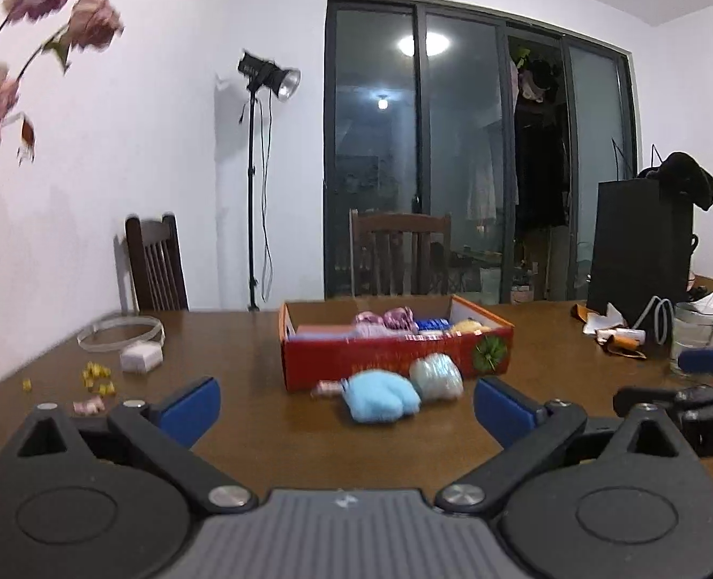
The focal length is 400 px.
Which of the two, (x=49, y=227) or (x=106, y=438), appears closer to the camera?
(x=106, y=438)

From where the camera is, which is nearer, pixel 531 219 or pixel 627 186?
pixel 627 186

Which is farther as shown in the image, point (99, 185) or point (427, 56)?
point (427, 56)

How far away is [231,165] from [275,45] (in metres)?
0.755

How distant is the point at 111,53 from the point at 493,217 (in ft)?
7.375

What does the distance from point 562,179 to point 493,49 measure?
1.189m

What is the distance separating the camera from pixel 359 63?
2.139 metres

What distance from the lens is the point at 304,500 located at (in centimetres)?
5.9

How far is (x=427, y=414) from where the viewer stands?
1.456 feet

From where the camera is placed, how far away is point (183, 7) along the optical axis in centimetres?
116.9

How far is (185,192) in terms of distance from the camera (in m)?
1.505

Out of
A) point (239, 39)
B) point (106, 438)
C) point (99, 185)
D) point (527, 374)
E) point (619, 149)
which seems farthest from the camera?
point (619, 149)

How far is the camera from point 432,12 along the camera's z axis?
2057 mm

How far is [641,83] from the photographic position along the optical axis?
2196mm

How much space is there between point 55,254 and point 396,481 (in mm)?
730

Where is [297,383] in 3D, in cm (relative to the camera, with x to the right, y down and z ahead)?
(-7.6, 12.0, 50.1)

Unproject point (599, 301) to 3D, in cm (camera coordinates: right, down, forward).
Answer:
(58.2, 3.2, 83.4)

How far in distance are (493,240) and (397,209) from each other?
66.1cm

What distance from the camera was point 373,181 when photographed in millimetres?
2302

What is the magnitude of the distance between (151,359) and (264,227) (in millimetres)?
1654

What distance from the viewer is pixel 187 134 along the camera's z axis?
149.1cm

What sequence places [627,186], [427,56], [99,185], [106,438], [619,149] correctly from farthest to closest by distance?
[619,149] > [427,56] > [99,185] > [627,186] > [106,438]

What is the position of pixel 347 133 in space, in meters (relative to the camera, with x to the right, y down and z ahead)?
(-0.051, -0.912, 2.223)
